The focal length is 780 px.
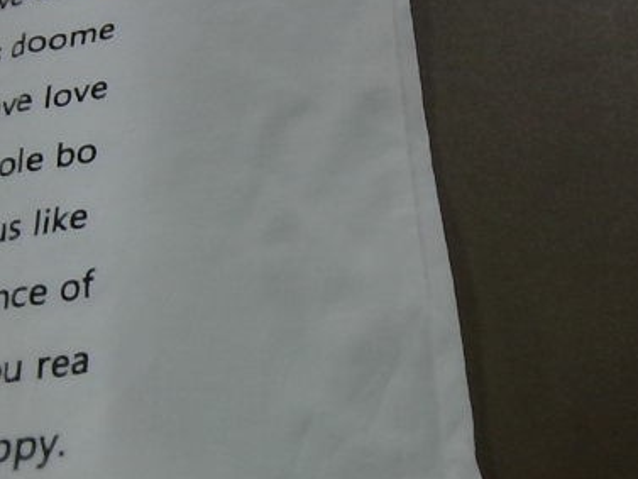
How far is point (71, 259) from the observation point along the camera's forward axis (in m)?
0.245

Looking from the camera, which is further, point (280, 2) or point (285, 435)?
point (280, 2)

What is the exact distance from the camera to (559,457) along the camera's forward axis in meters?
0.186

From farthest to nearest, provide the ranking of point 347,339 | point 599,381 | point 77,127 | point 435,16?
1. point 77,127
2. point 435,16
3. point 347,339
4. point 599,381

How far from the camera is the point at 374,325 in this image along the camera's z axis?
20.8 centimetres

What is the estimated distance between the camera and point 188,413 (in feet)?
0.714

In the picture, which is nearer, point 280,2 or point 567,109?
point 567,109

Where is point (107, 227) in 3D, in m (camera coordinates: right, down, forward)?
(-0.064, -0.004, 0.245)

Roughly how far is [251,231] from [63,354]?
65mm

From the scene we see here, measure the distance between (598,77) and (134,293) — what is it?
14.7 centimetres

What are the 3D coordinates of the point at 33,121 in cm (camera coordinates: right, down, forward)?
(-9.4, -3.9, 26.7)

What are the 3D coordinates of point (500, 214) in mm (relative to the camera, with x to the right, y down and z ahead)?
(49, -7, 209)

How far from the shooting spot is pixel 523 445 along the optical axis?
18.9 centimetres

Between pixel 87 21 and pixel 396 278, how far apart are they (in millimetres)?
146

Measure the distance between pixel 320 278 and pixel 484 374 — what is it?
5.2cm

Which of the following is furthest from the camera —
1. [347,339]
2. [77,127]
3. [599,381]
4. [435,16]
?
[77,127]

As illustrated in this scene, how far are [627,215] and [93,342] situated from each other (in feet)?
0.504

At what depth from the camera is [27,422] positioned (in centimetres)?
23.2

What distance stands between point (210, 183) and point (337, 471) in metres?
0.093

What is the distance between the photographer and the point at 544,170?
20.9 cm

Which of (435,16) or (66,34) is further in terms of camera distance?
(66,34)

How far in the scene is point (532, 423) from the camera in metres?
0.190

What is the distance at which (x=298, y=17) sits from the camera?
9.77 inches
